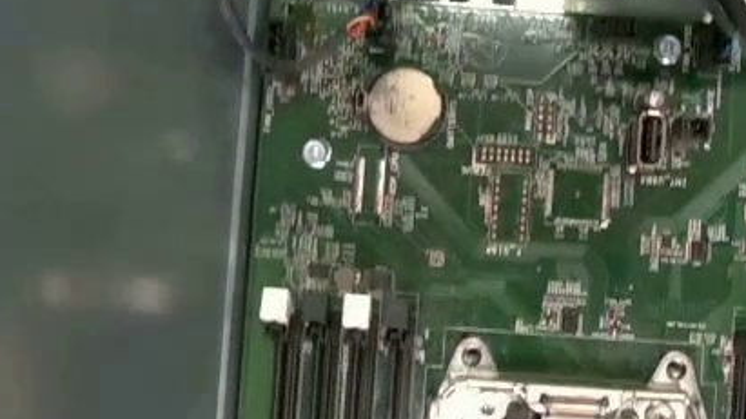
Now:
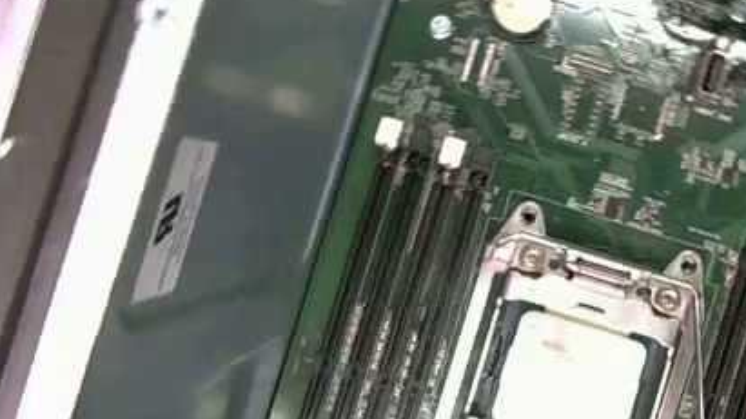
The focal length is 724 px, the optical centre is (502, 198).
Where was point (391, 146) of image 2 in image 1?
[282, 320]
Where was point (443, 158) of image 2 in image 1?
[348, 322]
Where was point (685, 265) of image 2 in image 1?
[671, 369]
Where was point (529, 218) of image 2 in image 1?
[474, 355]
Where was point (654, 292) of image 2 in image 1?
[642, 414]
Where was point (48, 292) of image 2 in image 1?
out of view
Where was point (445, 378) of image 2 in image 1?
out of view
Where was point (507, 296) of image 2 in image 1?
out of view
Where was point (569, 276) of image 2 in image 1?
out of view
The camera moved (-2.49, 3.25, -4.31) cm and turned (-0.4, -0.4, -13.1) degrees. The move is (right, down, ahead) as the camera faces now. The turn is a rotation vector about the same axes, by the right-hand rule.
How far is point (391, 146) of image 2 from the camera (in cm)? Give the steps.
Same point in image 1: (282, 320)
Lens distortion: small
Corrected for the turn = (282, 320) rotated by (0.4, 0.4, 13.1) degrees = (266, 262)
Disparity in x = 266 - 391 = -125 px
Pixels from centre = 266 - 502 = -236 px
Depth = (focal length * move right - pixels from centre * move ahead) / disparity = (724 * (-2.49) - (-236) * (-4.31)) / (-125) = (-1802.76 - 1017.16) / (-125) = -2819.92 / (-125) = 22.6 cm
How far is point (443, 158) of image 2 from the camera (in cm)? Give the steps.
Same point in image 1: (348, 322)
Lens distortion: small
Corrected for the turn = (348, 322) rotated by (0.4, 0.4, 13.1) degrees = (330, 279)
Disparity in y = 279 - 158 = 121 px
Pixels from centre = 279 - 198 = 81 px
Depth = (focal length * move down - pixels from centre * move ahead) / disparity = (724 * 3.25 - 81 * (-4.31)) / 121 = (2353 - (-349.11)) / 121 = 2702.11 / 121 = 22.3 cm
